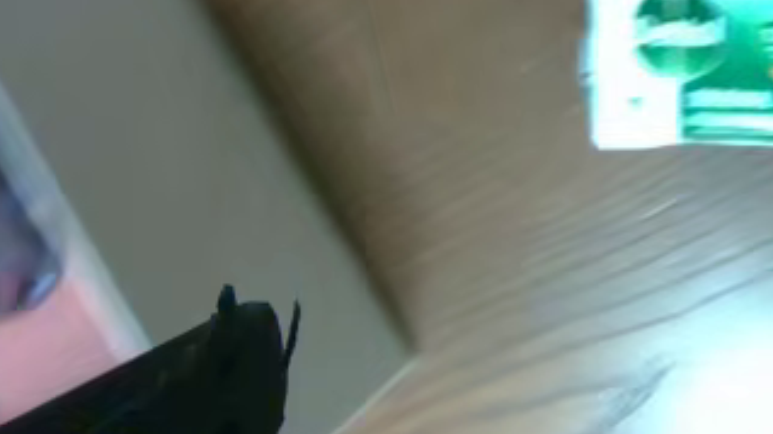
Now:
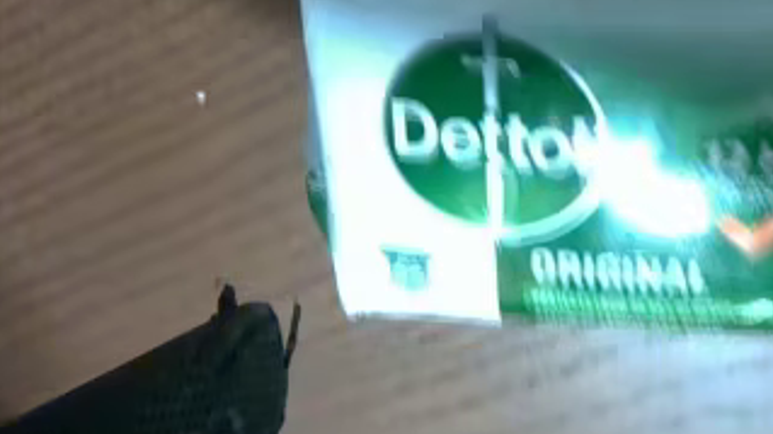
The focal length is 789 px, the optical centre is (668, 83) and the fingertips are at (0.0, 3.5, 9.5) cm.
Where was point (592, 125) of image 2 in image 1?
[719, 22]
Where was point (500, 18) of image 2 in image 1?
out of view
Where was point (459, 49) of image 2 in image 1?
out of view
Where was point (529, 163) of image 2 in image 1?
[694, 41]
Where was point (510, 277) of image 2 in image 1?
[683, 104]
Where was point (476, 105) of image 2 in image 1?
[670, 16]
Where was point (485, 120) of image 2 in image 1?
[674, 22]
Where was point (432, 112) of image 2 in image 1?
[652, 22]
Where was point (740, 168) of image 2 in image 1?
out of view
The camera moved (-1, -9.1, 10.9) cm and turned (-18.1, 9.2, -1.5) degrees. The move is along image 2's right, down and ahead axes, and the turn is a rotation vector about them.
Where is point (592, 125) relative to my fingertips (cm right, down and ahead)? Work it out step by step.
Same point in image 1: (719, 22)
Lens distortion: small
Without the rotation = (719, 22) rotated by (18.1, -9.2, 1.5) degrees = (595, -245)
Parallax in y = -245 - 125 = -370 px
Pixels from centre = -245 - 83 = -328 px
Depth = (focal length * move down - pixels from centre * move ahead) / parallax = (789 * (-9.1) - (-328) * 10.9) / (-370) = (-7179.9 - (-3575.2)) / (-370) = -3604.7 / (-370) = 9.7 cm
Right of the camera = (x - centre x) * depth / focal length = (592 - 668) * 9.7 / 789 = -0.9 cm
Down from the camera = (y - centre y) * depth / focal length = (125 - 83) * 9.7 / 789 = 0.5 cm
Offset = (right, down, depth) - fingertips = (-0.9, 0.5, 9.7) - (0.0, 3.5, 9.5) = (-0.9, -3.0, 0.2) cm
Between the fingers? no
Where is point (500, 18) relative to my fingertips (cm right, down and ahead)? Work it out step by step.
Same point in image 1: out of view, so can't triangulate
Depth by eye ~ 9.3 cm
Right of the camera = (x - centre x) * depth / focal length = (500 - 668) * 9.3 / 789 = -2.0 cm
Down from the camera = (y - centre y) * depth / focal length = (18 - 83) * 9.3 / 789 = -0.8 cm
Offset = (right, down, depth) - fingertips = (-2.0, -0.8, 9.3) - (0.0, 3.5, 9.5) = (-2.0, -4.3, -0.2) cm
Between the fingers? no
